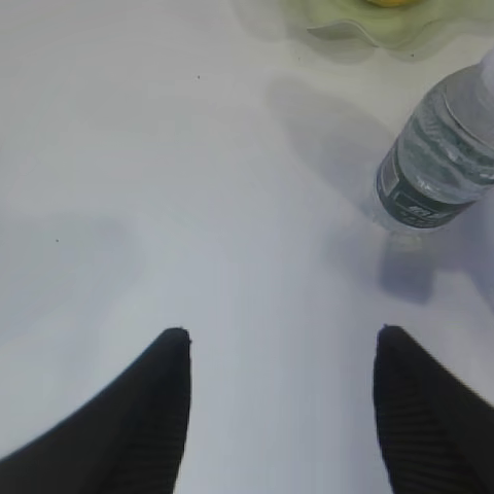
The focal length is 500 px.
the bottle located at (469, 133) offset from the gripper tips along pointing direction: 5 in
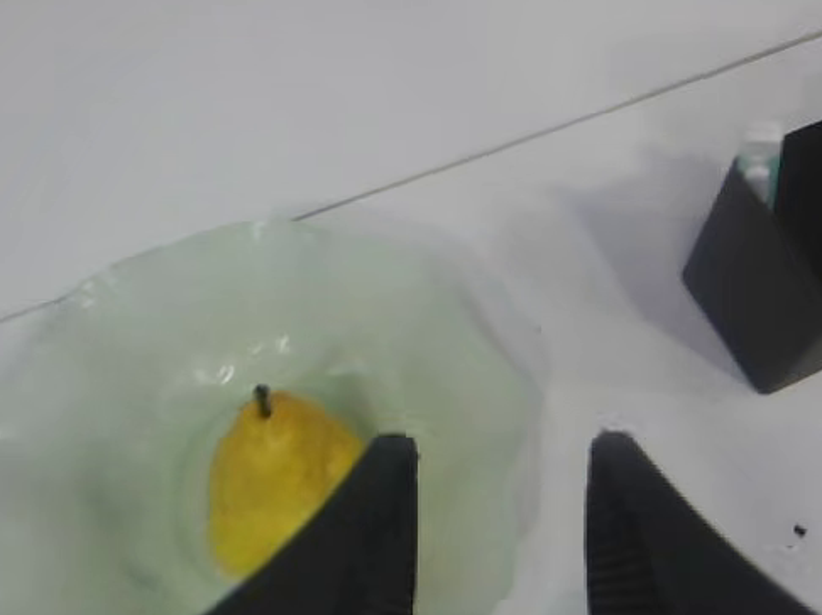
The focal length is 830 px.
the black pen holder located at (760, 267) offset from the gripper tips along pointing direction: 9 in
